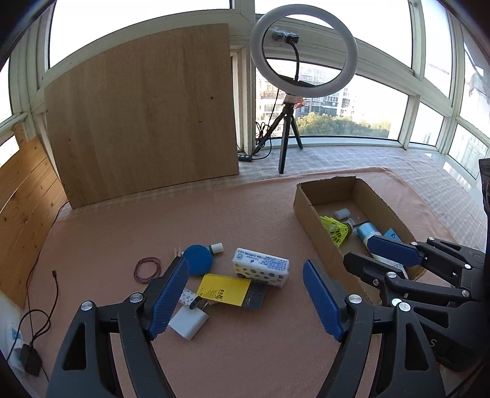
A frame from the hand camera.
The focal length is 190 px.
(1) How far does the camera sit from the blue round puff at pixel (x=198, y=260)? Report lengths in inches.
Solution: About 11.1 inches
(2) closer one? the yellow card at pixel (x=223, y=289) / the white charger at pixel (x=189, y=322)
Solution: The white charger
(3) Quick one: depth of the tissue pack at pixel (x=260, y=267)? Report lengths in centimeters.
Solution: About 23.7 centimeters
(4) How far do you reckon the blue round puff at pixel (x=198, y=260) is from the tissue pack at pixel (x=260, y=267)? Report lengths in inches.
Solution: About 4.1 inches
